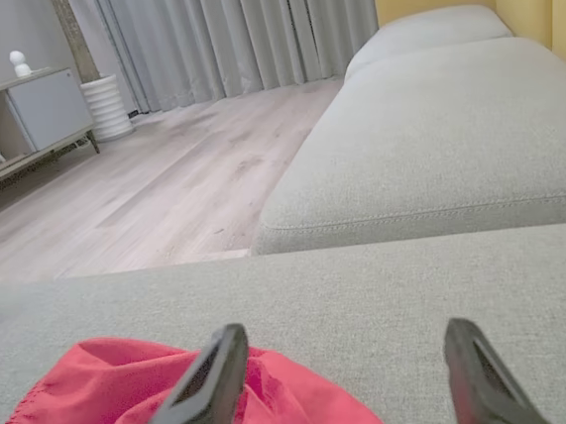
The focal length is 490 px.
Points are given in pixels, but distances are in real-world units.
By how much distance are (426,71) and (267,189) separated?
33.31 inches

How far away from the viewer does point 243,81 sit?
4026mm

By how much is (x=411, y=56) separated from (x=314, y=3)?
98.63 inches

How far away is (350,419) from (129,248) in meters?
1.599

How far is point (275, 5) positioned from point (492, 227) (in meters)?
3.499

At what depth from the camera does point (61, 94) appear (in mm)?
3036

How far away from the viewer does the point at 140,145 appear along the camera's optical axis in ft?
10.563

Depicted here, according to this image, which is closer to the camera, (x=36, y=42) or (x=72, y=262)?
(x=72, y=262)

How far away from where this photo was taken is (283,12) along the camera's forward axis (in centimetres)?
375.3

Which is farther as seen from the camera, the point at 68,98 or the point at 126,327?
the point at 68,98

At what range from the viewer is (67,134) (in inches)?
119.09

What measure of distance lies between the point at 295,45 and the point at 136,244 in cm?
255.4

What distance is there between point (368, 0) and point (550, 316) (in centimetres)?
364.1

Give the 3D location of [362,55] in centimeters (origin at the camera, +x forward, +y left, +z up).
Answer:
(198.4, -30.9, 59.0)

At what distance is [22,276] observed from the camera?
170.0cm

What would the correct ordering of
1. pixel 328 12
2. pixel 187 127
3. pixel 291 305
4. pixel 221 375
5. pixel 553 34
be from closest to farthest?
pixel 221 375 → pixel 291 305 → pixel 553 34 → pixel 187 127 → pixel 328 12

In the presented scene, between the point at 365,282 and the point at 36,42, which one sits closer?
the point at 365,282

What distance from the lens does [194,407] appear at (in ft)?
0.273

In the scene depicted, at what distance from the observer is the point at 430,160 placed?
658 millimetres

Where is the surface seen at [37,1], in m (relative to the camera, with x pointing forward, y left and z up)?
(3.440, 1.506, 1.279)

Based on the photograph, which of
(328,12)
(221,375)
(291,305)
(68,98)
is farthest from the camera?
(328,12)

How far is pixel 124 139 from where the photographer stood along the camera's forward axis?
3536mm

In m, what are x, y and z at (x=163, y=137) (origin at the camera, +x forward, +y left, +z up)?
(3.232, 0.725, 0.441)
